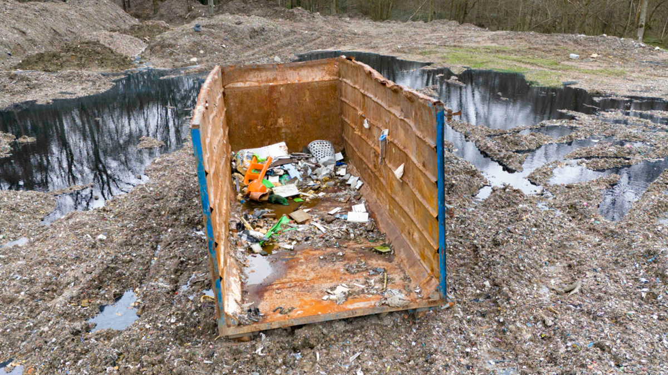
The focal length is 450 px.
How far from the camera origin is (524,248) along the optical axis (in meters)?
4.78

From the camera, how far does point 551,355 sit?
3398 millimetres

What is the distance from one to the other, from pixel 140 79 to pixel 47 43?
25.5ft

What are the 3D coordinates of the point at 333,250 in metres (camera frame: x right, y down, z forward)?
(0.00, 0.67, 4.77)

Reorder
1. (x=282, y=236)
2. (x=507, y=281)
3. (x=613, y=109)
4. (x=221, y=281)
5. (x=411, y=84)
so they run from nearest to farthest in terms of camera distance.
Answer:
1. (x=221, y=281)
2. (x=507, y=281)
3. (x=282, y=236)
4. (x=613, y=109)
5. (x=411, y=84)

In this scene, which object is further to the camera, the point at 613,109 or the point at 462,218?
the point at 613,109

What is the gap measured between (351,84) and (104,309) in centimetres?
434

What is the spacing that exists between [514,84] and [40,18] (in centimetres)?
2049

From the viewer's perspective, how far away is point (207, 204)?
336 centimetres

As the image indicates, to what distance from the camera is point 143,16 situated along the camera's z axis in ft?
111

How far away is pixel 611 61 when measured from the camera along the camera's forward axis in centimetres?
1586

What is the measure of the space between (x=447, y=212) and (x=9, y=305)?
4.68m

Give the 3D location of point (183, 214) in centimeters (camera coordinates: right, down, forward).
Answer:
(-196, 35, 588)

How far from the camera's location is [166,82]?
1461 centimetres

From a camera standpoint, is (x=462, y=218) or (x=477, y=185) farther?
(x=477, y=185)

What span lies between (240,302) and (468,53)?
55.4 feet

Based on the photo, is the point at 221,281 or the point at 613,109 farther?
the point at 613,109

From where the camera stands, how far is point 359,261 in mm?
4523

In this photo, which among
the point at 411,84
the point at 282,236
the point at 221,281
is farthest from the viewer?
the point at 411,84

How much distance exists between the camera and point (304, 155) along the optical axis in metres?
7.23

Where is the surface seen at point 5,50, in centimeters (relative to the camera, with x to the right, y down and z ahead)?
(-1227, -510, 1683)

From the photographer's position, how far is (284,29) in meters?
24.2

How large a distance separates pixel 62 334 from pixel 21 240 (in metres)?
2.31
